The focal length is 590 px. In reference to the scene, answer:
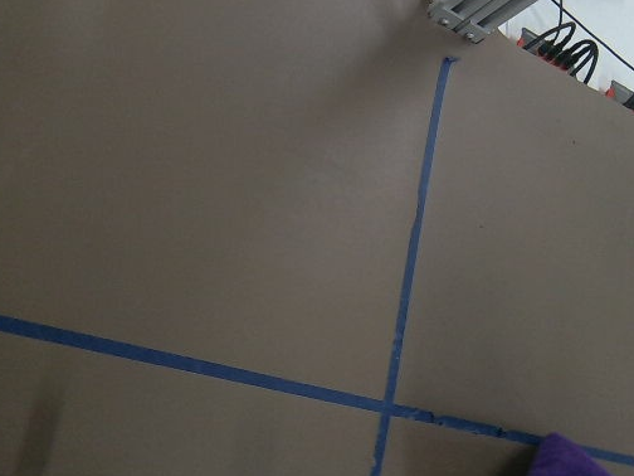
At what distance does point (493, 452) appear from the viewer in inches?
21.07

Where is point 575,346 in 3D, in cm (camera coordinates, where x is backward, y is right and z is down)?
(-60.3, 26.8, 11.3)

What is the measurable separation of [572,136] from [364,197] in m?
0.289

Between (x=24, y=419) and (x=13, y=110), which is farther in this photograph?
(x=13, y=110)

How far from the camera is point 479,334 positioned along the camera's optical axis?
0.550 meters

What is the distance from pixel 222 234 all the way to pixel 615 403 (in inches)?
18.11

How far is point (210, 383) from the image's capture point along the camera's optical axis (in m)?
0.431

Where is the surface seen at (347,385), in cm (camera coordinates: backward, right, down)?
(-48.0, 2.5, 12.2)

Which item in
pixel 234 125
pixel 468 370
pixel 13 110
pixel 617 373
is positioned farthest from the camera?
pixel 617 373

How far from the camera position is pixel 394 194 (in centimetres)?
53.0

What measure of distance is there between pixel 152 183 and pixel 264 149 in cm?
9.6

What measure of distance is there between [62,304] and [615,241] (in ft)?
1.880

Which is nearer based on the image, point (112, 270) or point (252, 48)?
point (112, 270)

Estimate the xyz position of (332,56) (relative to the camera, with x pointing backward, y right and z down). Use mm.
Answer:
(-524, 14, -163)

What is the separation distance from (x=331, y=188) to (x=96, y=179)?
18.9cm

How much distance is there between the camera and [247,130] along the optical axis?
1.560 ft

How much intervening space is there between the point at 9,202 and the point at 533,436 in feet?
1.625

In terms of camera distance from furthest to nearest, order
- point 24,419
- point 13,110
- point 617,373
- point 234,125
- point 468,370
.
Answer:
point 617,373 → point 468,370 → point 234,125 → point 13,110 → point 24,419

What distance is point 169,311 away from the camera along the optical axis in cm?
42.6

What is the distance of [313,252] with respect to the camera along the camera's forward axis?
1.594 feet

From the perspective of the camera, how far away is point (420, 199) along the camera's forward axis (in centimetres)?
54.4

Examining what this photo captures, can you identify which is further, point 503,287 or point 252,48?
point 503,287

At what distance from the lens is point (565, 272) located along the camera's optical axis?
2.011 ft
